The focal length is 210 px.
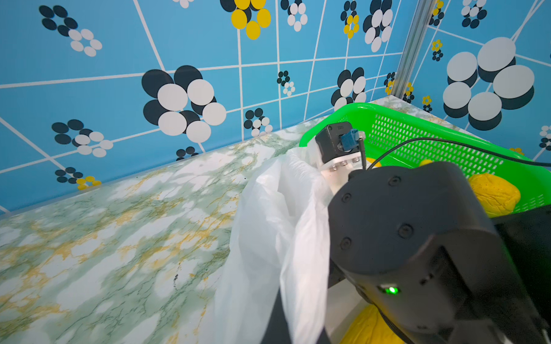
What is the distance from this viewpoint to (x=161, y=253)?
0.344 meters

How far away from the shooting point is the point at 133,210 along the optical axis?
0.405 m

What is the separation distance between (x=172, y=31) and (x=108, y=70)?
12.8cm

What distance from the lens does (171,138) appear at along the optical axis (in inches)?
19.54

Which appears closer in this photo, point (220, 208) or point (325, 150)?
point (325, 150)

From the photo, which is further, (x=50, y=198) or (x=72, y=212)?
(x=50, y=198)

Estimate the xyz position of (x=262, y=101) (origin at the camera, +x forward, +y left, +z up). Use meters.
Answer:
(0.542, 0.029, 0.177)

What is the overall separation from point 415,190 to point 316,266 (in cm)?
5.4

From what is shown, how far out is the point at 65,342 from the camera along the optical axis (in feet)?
0.908

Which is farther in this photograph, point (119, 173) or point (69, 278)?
point (119, 173)

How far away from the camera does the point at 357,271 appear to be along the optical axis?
8.7cm

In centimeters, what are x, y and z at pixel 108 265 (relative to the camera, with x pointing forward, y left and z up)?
(33.7, 24.4, -12.7)

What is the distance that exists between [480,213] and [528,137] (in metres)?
0.717

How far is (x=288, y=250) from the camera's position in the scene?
0.265 ft

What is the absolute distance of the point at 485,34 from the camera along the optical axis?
1.573 ft

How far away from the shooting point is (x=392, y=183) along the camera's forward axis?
9.7cm

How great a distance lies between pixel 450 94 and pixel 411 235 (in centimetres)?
77.0

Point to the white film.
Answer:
(273, 228)
